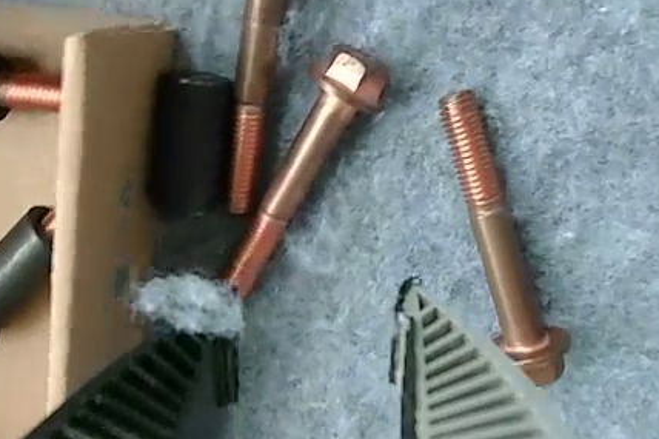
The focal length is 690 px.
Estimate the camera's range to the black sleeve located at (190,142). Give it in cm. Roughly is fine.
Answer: It's about 17 cm away.
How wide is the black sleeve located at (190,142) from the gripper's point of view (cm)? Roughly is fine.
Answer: Approximately 2 cm.
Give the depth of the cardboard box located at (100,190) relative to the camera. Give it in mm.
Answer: Its depth is about 152 mm.
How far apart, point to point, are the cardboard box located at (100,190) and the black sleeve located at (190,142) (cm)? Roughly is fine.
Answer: Around 3 cm, point to point.
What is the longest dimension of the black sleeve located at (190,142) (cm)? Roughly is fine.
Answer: close to 4 cm
